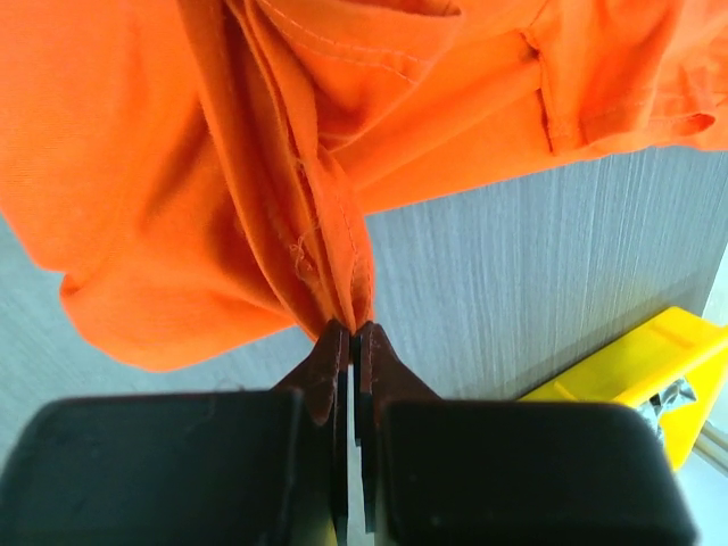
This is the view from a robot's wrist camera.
Input: Does the camera see the point at [149, 74] from a shorter distance than the point at [593, 65]? Answer yes or no.
Output: yes
Input: Camera-wise, the point at [494, 116] or the point at [253, 117], which is closer?
Output: the point at [253, 117]
Input: Give me the depth of the point at [394, 247].
Output: 24.5 centimetres
Input: Check: the point at [125, 321] nearer than 6 centimetres to camera? Answer yes or no.
Output: no
Input: Camera distance of the point at [13, 344]?
Output: 17.8 centimetres
